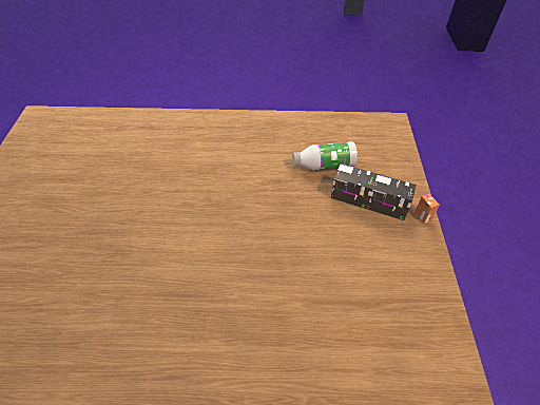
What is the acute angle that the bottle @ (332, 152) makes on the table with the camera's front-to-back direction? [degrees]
83

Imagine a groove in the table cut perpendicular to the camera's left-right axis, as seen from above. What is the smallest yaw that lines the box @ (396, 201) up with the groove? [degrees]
67

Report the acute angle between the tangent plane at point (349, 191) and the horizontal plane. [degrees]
90

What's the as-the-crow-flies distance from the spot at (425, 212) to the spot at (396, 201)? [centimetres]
6.3

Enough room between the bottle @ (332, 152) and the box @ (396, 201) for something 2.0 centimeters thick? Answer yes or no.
yes

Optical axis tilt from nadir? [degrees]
40

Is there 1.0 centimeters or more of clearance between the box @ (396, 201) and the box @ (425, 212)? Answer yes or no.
yes

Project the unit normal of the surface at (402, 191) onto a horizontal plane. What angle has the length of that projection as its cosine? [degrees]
89

